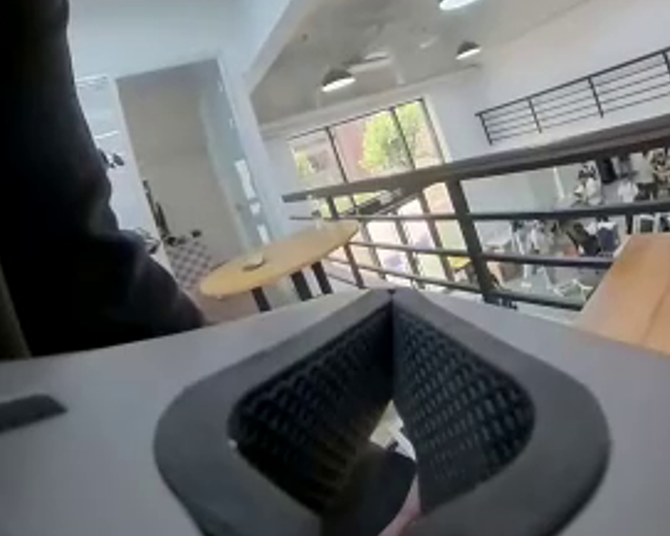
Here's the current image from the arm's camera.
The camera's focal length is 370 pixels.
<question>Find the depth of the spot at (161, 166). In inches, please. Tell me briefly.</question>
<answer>In this image, the depth of the spot at (161, 166) is roughly 161.3 inches.</answer>
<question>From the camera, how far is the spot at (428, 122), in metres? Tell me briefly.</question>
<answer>The spot at (428, 122) appears at a camera distance of 6.564 metres.</answer>
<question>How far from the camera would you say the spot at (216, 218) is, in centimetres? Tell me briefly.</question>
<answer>The spot at (216, 218) has a depth from the camera of 445.8 centimetres.</answer>
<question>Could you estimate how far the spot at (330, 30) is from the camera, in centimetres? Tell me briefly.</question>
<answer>The spot at (330, 30) sits 505.0 centimetres from the camera.</answer>
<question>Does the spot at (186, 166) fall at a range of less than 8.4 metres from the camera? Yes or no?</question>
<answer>Yes.</answer>
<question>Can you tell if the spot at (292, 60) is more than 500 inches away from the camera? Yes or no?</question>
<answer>No.</answer>
